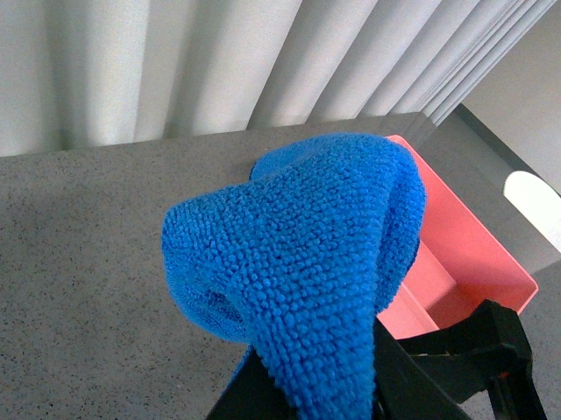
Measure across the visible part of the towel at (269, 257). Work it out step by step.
Physical size ≈ 6.6 cm
Endpoints: (163, 228), (396, 293)
Size in the image = sqrt((396 - 163)^2 + (293 - 228)^2) = 242 px
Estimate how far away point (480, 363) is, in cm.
23.5
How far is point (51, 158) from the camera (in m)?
0.438
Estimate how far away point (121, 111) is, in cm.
45.2
